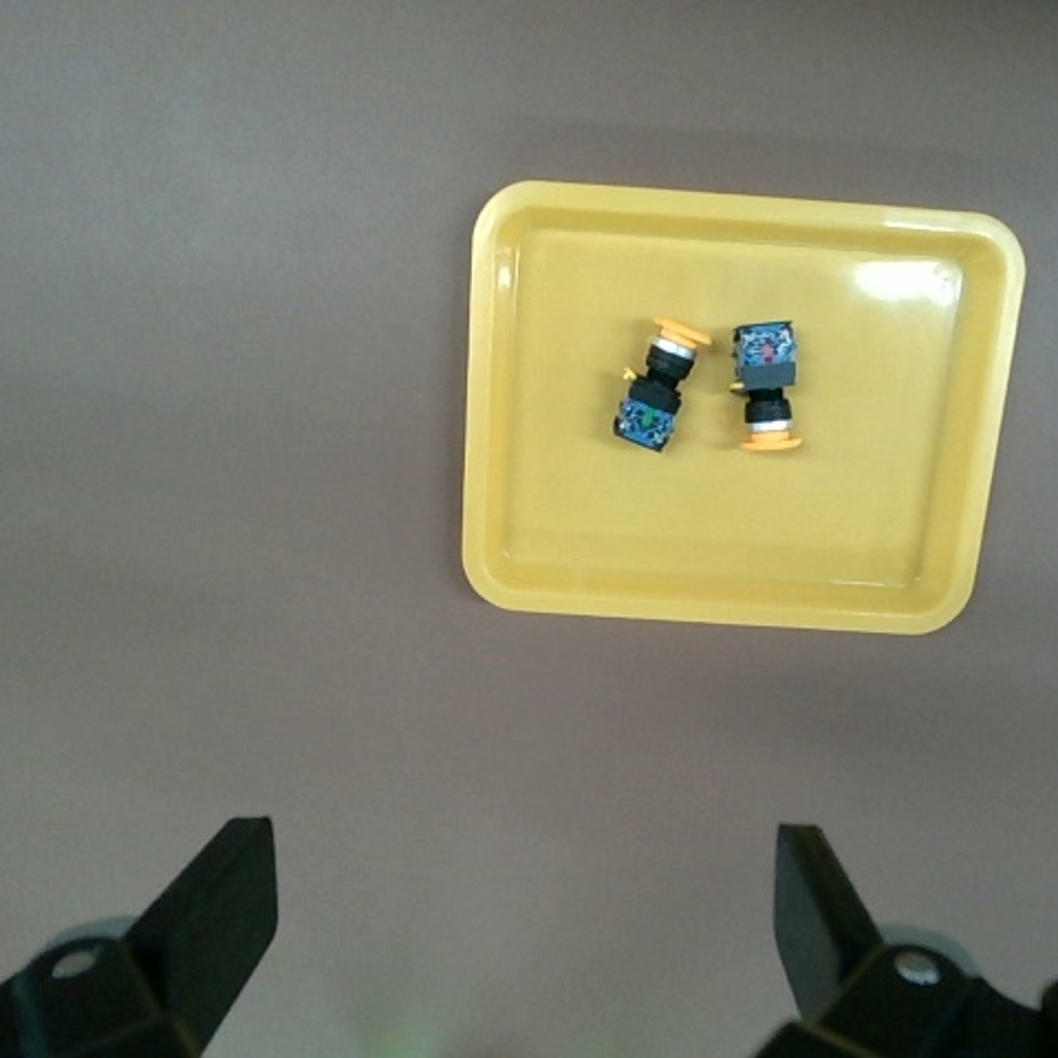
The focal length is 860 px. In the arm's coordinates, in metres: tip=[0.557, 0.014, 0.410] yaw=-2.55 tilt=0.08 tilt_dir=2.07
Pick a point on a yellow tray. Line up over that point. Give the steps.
Yellow tray: pixel (565, 488)
Going straight down, the gripper lands at: (571, 501)
Offset right in the picture ≈ -0.005 m
Offset up in the picture ≈ 0.009 m
Picture right, in the arm's axes = (cos(yaw), sin(yaw)) = (cos(-2.55), sin(-2.55)) = (-0.830, -0.558)
Picture up, in the arm's axes = (-sin(yaw), cos(yaw)) = (0.558, -0.830)
Move = offset right × picture right + offset up × picture up = -0.005 × (-0.830, -0.558) + 0.009 × (0.558, -0.830) = (0.009, -0.005) m
Target = tip + move = (0.557, 0.014) + (0.009, -0.005) = (0.566, 0.009) m
Distance to move = √(0.009² + (-0.005)²) = 0.010 m
Lined up before moving (within 0.02 m)? 0.010 < 0.02, so yes
